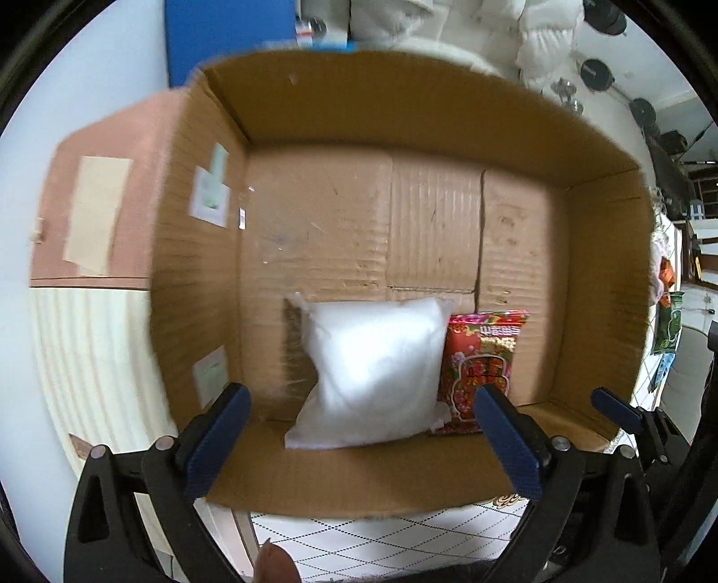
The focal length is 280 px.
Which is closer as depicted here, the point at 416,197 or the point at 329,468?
the point at 329,468

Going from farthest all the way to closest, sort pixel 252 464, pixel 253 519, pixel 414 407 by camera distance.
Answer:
pixel 253 519, pixel 414 407, pixel 252 464

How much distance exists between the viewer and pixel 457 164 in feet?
0.682

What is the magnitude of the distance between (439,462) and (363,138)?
25.2 cm

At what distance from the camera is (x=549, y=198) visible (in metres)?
0.219

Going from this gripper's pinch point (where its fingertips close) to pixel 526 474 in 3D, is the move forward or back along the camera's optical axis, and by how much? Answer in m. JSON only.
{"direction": "back", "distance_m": 0.071}

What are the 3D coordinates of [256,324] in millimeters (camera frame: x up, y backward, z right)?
(-18, -207, -83)

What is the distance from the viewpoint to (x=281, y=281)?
0.206m

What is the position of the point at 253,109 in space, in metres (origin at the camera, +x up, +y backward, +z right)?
(0.139, -0.152, -0.078)

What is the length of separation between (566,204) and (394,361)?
25.2 centimetres

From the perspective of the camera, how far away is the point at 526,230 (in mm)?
220

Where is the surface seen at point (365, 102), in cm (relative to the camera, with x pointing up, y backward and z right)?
(13.9, -15.3, 0.3)

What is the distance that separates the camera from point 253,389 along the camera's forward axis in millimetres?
215

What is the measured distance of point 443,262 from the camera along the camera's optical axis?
8.53 inches

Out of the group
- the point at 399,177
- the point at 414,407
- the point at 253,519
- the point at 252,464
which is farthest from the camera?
the point at 253,519

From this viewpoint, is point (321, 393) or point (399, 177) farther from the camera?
point (399, 177)

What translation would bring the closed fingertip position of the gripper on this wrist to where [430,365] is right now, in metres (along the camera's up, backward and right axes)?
(-0.006, -0.040, 0.045)

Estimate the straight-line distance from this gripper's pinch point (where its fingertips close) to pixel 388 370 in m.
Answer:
0.037

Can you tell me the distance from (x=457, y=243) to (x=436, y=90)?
0.409 ft

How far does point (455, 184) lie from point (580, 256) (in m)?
0.154

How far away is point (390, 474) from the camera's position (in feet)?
0.473

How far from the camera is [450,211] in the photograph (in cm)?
21.2

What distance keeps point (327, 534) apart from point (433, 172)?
1.344 ft

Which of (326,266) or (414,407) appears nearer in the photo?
(414,407)

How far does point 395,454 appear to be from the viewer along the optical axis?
16.7cm

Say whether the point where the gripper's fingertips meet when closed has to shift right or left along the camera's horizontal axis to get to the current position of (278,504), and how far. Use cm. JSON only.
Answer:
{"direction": "left", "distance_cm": 4.3}

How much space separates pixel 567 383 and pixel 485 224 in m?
0.188
